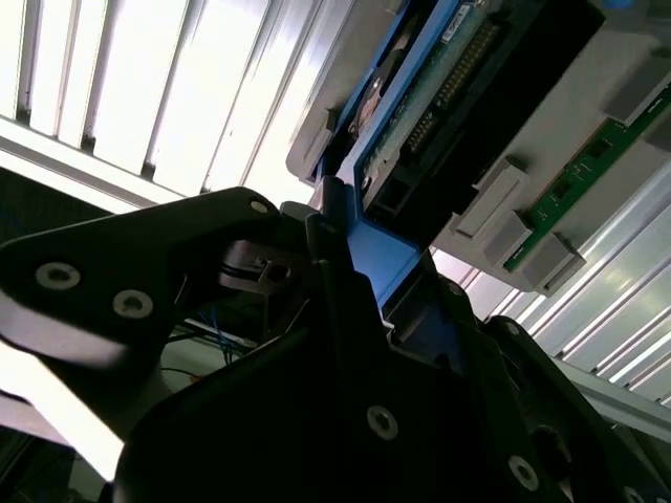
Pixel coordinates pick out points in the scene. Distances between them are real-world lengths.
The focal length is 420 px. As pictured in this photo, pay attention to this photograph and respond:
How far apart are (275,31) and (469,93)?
166mm

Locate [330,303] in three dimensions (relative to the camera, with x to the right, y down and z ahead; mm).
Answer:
(-1, 11, 84)

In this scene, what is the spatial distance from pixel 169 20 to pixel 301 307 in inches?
8.19

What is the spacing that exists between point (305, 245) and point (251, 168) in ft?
0.565

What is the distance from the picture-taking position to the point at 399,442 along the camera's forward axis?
0.064 meters

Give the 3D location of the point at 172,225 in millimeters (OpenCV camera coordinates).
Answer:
(-35, -5, 90)

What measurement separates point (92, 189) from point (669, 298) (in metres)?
0.432

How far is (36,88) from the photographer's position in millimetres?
247

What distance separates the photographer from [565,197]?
248 millimetres

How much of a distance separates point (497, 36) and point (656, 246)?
0.924 ft

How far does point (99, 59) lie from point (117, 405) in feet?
0.797

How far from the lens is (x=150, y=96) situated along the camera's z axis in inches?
9.78

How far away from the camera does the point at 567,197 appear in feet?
0.810

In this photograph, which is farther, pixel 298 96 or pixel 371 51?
pixel 298 96

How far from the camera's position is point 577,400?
0.098 m

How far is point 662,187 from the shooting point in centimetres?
27.0

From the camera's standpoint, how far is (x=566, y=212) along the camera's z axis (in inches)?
9.67

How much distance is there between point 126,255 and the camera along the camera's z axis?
0.077 m

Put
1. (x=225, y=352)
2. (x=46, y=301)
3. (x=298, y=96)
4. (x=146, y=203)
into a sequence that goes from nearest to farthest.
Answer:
(x=46, y=301) → (x=298, y=96) → (x=146, y=203) → (x=225, y=352)

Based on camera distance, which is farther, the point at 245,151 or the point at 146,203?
the point at 146,203

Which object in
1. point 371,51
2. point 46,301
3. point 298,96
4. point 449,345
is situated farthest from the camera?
point 298,96

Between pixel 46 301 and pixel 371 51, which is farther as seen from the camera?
pixel 371 51

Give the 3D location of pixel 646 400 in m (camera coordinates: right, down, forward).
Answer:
(0.289, 0.140, 0.380)
